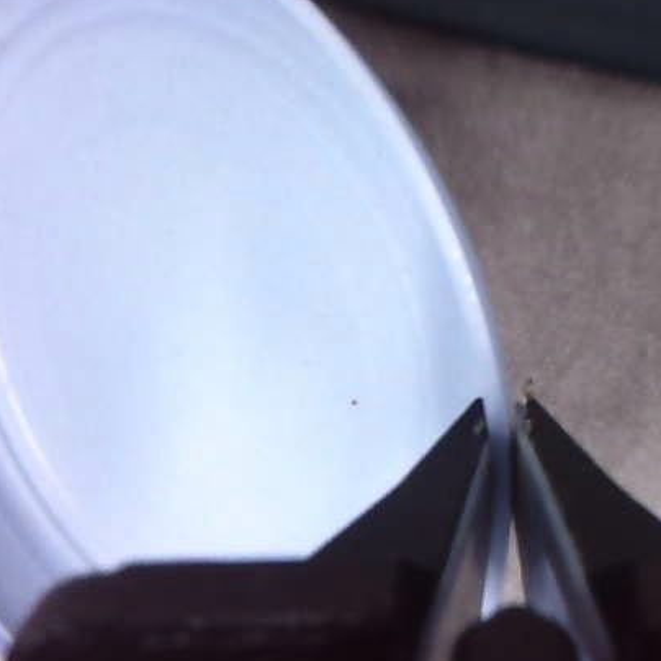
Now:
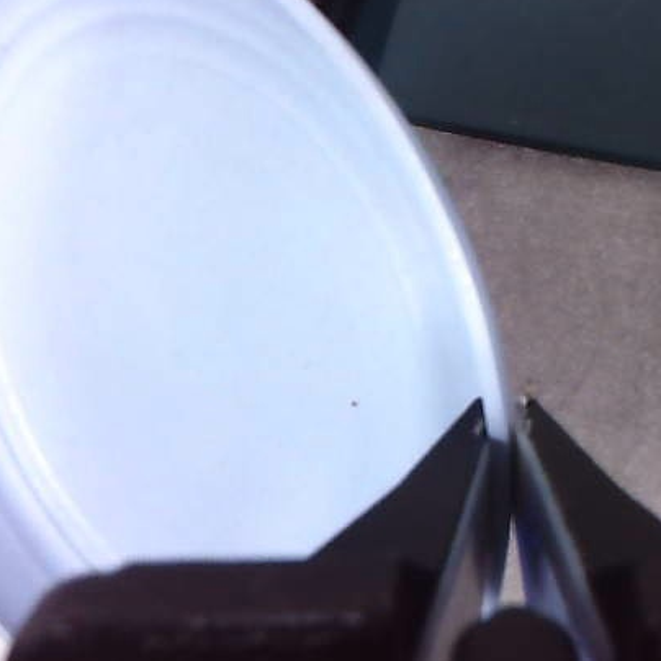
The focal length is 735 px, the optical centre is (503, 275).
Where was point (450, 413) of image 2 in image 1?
moved
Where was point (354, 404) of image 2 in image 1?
moved
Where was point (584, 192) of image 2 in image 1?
[579, 117]
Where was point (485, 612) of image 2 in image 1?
moved
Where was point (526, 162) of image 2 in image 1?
[503, 72]
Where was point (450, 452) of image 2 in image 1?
on the gripper
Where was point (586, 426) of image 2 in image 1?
[572, 419]
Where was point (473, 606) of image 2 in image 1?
on the gripper
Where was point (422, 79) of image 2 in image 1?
out of view
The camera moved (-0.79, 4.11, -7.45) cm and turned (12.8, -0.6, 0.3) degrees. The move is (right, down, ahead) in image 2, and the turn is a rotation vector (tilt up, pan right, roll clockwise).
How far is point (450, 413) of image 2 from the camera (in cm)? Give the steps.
In image 1: it moved, so can't triangulate
Estimated depth ≈ 15.0 cm
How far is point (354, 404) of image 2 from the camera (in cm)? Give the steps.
In image 1: it moved, so can't triangulate
Estimated depth ≈ 16.2 cm
